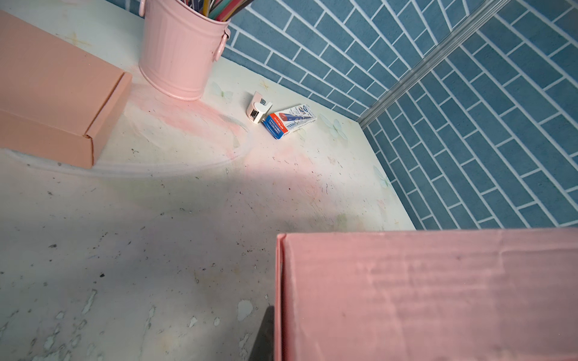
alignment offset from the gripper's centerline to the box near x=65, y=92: 19.3 centimetres left, 8.6 centimetres up.
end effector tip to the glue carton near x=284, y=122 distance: 39.7 centimetres.
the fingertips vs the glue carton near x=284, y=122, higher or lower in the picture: Lower.
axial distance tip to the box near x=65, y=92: 14.5 centimetres.
